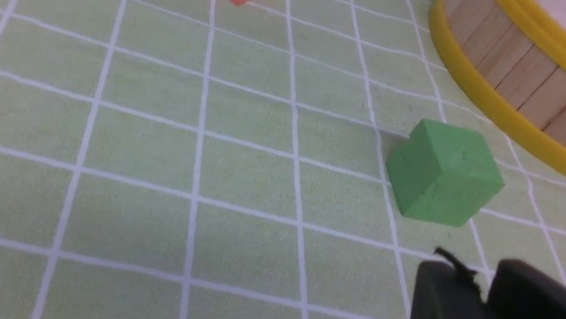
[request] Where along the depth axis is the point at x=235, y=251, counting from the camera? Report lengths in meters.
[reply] about 0.241 meters
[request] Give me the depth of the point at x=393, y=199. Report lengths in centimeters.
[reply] about 30.2 centimeters
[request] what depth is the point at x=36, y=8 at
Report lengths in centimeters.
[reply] about 28.2 centimeters
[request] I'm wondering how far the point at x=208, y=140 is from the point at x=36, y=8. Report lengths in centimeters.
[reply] about 10.5 centimeters
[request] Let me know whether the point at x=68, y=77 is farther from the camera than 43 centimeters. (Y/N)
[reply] N
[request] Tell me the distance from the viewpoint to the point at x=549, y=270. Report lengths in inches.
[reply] about 12.5 inches
